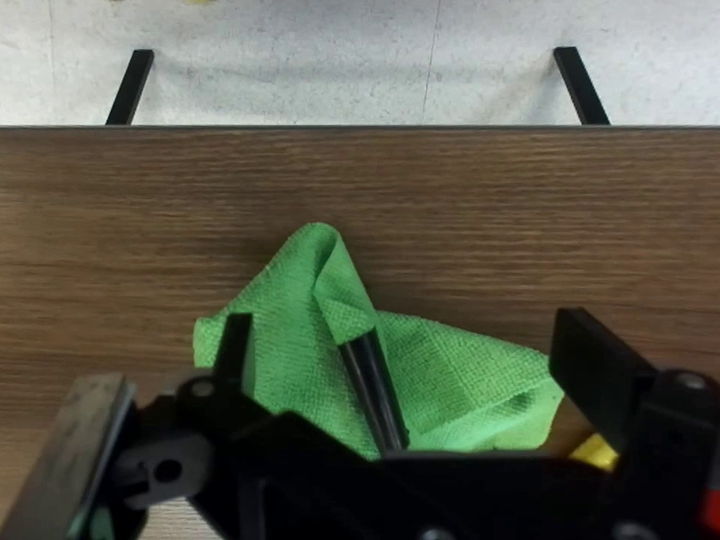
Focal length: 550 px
Operator: Tell me the distance between the camera and pixel 178,286.
(A) 118 centimetres (B) 25 centimetres (C) 54 centimetres
Robot: (B) 25 centimetres
Operator: Are the camera and pixel 575,260 separated by more than 16 centimetres?
(A) Yes (B) No
Robot: (A) Yes
Operator: what is distance of pixel 683,69 to the camera
(A) 89 centimetres (B) 42 centimetres (C) 20 centimetres (D) 10 centimetres
Robot: (A) 89 centimetres
Operator: In this photo, does pixel 270,366 lie less than 40 centimetres from the point the shot was taken from?
(A) Yes (B) No
Robot: (A) Yes
Operator: what is distance of pixel 279,42 to the camera
(A) 87 centimetres (B) 129 centimetres
Robot: (A) 87 centimetres
Operator: So is pixel 496,33 further from the camera than 60 centimetres, would you say?
(A) No (B) Yes
Robot: (B) Yes
Operator: depth from camera for pixel 118,407
(A) 19 centimetres (B) 10 centimetres
Robot: (B) 10 centimetres
